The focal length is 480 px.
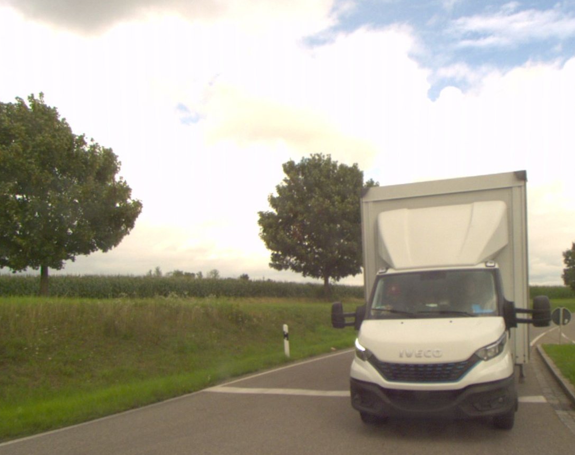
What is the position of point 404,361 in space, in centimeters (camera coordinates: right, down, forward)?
(146, 163, 559)

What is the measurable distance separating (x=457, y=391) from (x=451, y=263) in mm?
2277

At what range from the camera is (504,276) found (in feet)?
24.1

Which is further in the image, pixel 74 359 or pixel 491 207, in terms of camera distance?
pixel 74 359

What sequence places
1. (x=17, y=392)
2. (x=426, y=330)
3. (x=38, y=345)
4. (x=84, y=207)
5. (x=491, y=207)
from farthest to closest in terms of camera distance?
(x=84, y=207) → (x=38, y=345) → (x=17, y=392) → (x=491, y=207) → (x=426, y=330)

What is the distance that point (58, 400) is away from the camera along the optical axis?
9.74 meters

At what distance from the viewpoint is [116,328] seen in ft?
44.5

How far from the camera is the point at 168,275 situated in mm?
42287

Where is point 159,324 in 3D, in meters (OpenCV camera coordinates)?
(-3.90, 3.05, 15.17)

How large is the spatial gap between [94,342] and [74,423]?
579cm

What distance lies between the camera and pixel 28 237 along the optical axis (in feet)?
71.5

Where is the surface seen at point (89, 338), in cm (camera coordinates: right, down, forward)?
(-511, 295, 1291)

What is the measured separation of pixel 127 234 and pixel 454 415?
2084 cm

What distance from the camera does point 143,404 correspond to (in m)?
8.38

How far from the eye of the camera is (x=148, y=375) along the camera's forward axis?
12042 millimetres

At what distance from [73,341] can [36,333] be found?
0.89 m

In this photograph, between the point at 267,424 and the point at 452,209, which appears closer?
the point at 267,424

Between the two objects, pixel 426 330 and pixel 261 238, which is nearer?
pixel 426 330

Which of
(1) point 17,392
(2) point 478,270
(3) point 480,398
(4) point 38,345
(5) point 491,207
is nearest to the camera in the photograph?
(3) point 480,398

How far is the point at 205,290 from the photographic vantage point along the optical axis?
132ft

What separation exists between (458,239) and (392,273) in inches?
45.2

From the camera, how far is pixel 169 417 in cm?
768

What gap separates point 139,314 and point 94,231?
10132mm
